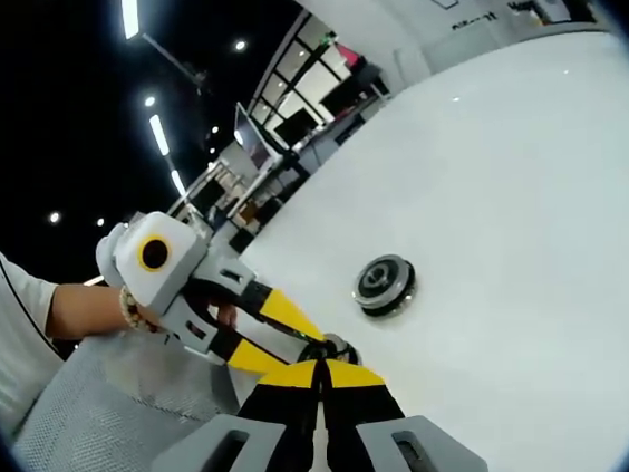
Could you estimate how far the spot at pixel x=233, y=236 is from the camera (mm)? 3635 mm.
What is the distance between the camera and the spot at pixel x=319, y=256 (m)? Approximately 0.282 m.
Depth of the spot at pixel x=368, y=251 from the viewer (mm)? The spot at pixel x=368, y=251 sits about 216 mm away.
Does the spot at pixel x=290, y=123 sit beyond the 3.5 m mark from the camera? No.
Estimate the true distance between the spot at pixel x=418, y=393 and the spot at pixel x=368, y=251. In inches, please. ~5.6 in
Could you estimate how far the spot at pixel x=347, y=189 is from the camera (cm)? 39.5 cm, roughly.
